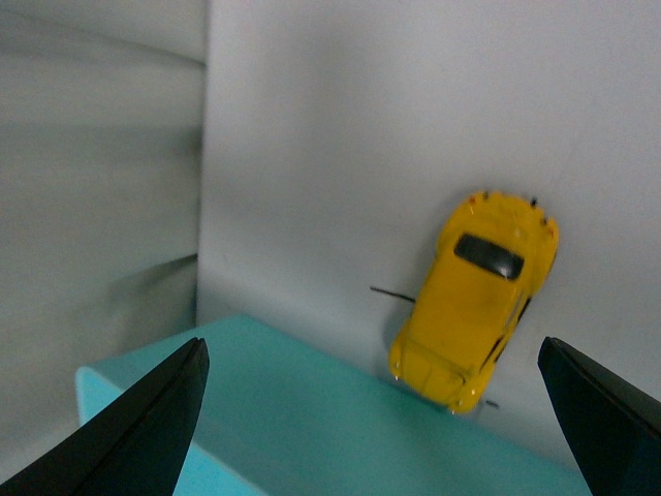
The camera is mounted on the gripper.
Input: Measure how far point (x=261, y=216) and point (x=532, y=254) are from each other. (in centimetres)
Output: around 15.8 centimetres
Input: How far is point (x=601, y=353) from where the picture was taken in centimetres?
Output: around 18.3 centimetres
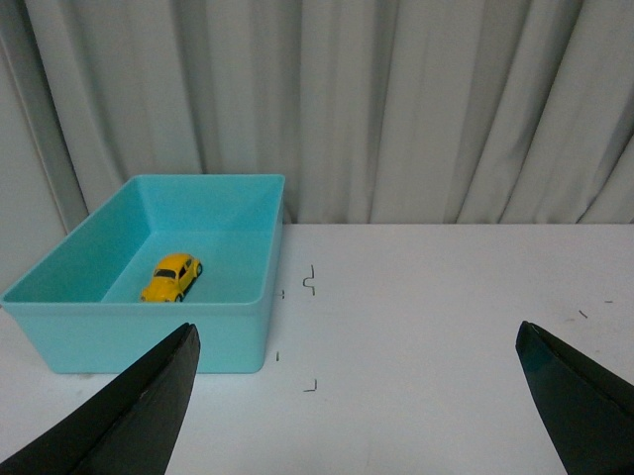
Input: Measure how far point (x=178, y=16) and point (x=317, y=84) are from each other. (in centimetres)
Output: around 19.4 centimetres
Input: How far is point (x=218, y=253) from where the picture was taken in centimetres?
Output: around 59.3 centimetres
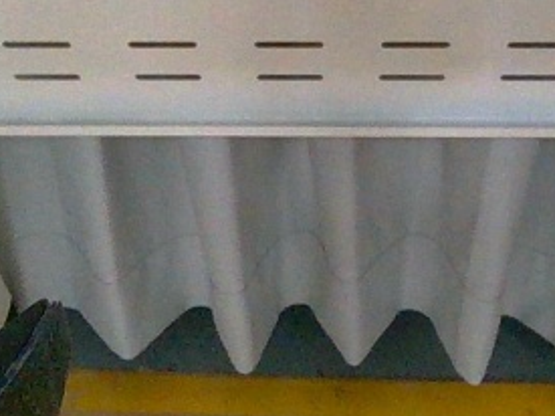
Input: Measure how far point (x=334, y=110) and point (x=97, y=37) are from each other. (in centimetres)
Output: around 17.4 centimetres
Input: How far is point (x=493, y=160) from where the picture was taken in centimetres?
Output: around 62.1 centimetres
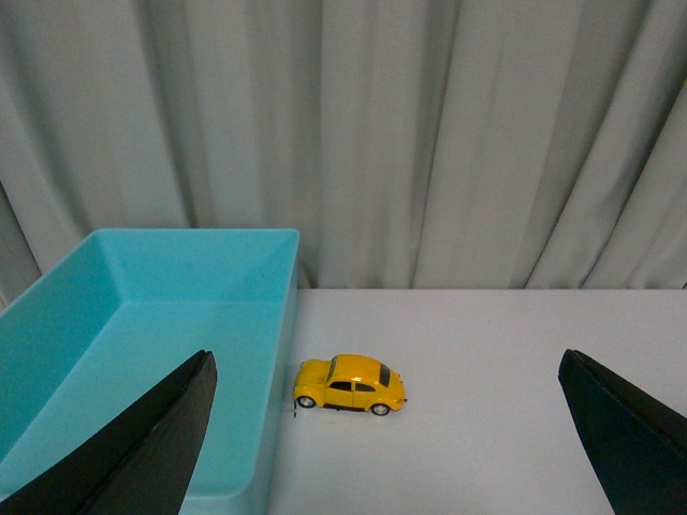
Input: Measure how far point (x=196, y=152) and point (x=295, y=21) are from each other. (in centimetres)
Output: around 17.3 centimetres
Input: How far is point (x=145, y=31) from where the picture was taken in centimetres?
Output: around 39.2 centimetres
